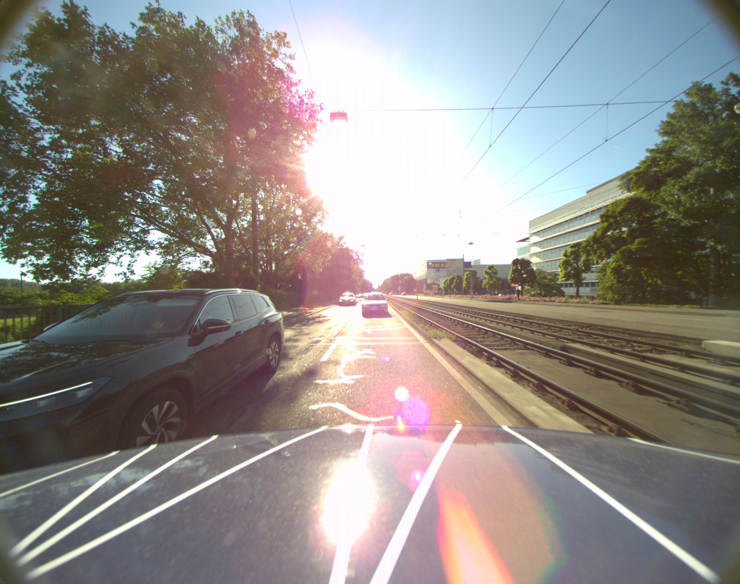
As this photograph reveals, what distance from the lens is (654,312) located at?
16.9 meters

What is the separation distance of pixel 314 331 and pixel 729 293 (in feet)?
83.4

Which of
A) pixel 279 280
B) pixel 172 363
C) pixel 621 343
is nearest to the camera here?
pixel 172 363

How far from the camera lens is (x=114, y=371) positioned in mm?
2183

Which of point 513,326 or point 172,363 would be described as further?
point 513,326

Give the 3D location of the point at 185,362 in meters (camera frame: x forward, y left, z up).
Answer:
(2.77, 1.98, -0.72)

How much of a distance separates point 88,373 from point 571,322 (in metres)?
15.5

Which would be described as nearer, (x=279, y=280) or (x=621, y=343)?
(x=621, y=343)

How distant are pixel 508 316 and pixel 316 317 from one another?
12.0m

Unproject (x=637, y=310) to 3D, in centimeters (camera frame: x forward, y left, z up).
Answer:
(1807, -1849, -112)

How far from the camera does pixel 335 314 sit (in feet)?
61.4

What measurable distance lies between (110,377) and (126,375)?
10 centimetres

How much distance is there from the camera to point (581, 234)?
215ft

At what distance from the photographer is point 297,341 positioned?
9129mm

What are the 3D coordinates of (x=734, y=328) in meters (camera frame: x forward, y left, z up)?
(10.11, -14.11, -1.32)

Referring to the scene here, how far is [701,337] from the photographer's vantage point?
8278 millimetres

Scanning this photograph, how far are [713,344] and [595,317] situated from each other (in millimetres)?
7724

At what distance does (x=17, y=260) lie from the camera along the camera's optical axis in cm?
918

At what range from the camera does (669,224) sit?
1737 cm

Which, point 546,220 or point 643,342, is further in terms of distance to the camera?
point 546,220

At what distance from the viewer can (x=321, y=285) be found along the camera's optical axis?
50.1 metres

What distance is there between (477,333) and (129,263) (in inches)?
827

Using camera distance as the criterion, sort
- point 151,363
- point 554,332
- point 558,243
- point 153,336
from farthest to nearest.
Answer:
1. point 558,243
2. point 554,332
3. point 153,336
4. point 151,363
